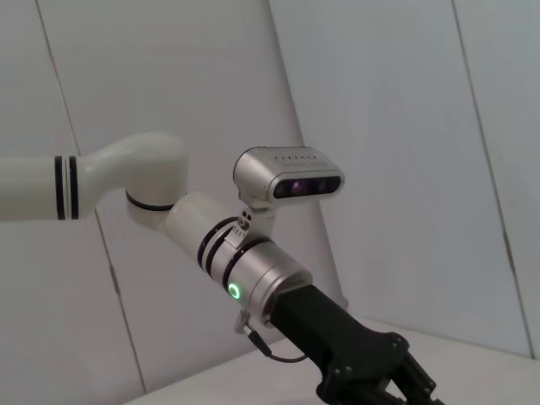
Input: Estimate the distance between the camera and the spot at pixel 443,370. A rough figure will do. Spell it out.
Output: seventy-three centimetres
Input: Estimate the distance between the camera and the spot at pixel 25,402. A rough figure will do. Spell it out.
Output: eighty-five centimetres
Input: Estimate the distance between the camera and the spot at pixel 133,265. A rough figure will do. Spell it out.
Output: ninety-two centimetres
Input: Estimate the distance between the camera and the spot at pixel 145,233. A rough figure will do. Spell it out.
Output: ninety-three centimetres
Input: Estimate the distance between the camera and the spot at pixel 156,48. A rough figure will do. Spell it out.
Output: ninety-four centimetres
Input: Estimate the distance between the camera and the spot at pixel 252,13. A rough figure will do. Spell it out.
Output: one hundred one centimetres
